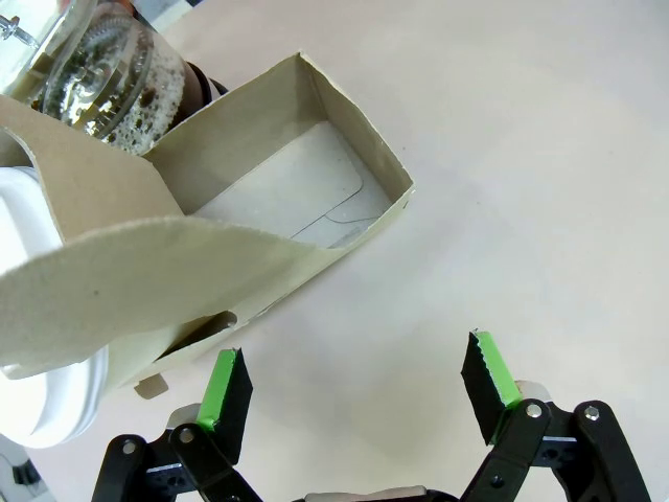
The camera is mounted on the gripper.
Q1. Estimate how far from the lens the point at column 548, row 41 is. A rough figure will do. Don't use digits.
A1. Twenty-three centimetres

Q2. At what distance from the camera does the point at column 497, row 192 appear? A rough figure will do. Don't use digits.
A2. Twenty-three centimetres

Q3. In this picture, how far from the camera is the point at column 499, row 424? A rough figure will do. Don't use digits.
A3. Ten centimetres

Q4. Measure the straight-line distance from the point at column 548, row 41 to the carrier @ column 313, row 199. A rough figure will do. Don't use digits.
A4. Twenty-two centimetres

